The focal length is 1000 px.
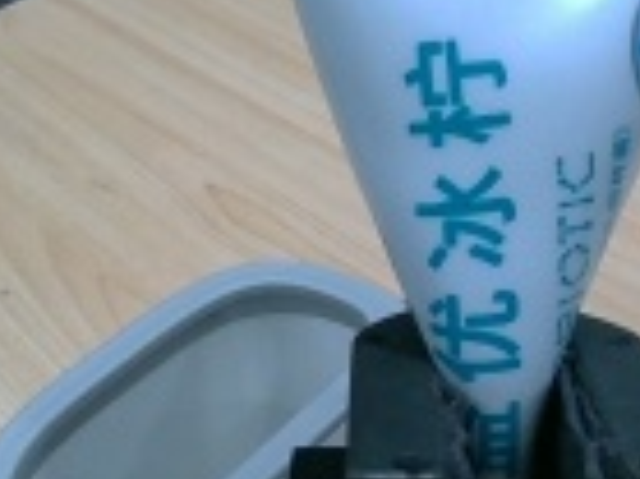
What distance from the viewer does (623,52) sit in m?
0.073

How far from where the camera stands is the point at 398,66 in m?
0.075

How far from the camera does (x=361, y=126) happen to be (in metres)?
0.079

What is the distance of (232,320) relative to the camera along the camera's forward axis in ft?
0.596

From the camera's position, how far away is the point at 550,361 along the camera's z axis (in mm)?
86

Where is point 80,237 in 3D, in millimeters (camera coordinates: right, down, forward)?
(-81, 0, 354)

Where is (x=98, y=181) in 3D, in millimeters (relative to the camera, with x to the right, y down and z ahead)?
(-79, -20, 376)

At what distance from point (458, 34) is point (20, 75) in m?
0.379

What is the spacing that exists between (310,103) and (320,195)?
0.178ft

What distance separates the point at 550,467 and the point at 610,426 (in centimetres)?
1.3

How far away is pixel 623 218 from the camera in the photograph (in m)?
0.348

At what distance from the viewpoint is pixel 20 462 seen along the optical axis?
6.12 inches

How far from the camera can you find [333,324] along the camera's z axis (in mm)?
179

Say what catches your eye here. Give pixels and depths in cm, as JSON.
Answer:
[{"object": "pale grey oval plastic holder", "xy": [122, 472], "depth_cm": 17.8}]
